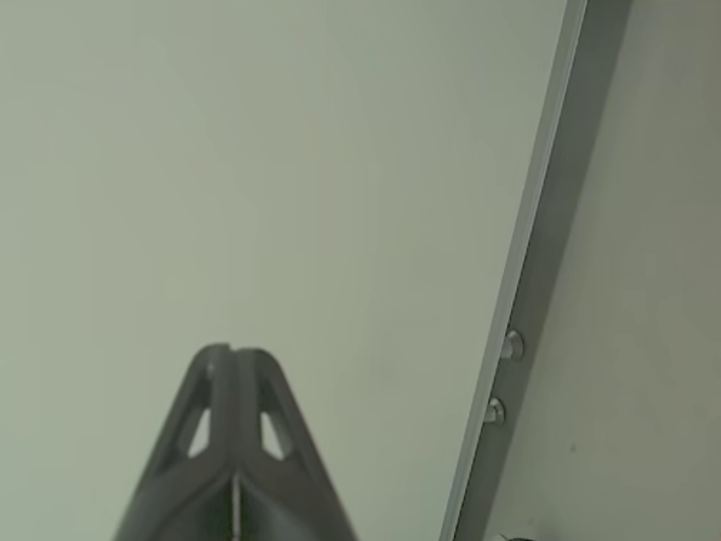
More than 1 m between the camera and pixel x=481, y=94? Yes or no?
No
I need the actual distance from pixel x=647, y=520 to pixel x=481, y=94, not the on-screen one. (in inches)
17.3 in
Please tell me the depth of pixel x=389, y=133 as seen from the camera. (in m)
0.703 m
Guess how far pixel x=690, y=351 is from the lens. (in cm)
67.8 cm
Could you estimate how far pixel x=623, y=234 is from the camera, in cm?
75.9 cm
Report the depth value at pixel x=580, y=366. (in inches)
32.5 in
